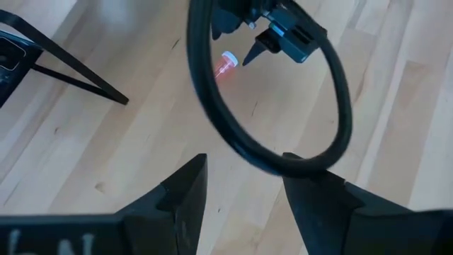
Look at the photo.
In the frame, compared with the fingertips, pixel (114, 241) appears lower.
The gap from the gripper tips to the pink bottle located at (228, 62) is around 0.263 meters.
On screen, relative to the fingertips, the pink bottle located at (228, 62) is higher.
